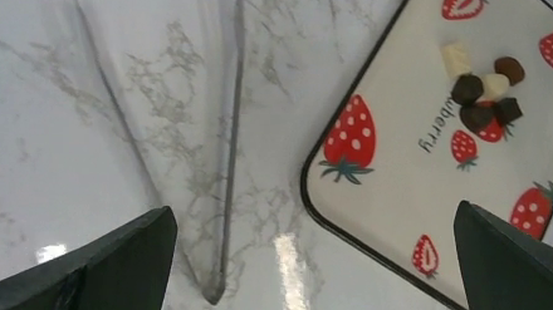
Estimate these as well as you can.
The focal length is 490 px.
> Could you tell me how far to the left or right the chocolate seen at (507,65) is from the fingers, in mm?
right 207 mm
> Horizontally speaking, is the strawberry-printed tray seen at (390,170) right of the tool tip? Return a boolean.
true
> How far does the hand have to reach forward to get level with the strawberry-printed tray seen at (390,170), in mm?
219 mm
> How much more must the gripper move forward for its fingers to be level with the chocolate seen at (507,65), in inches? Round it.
13 in
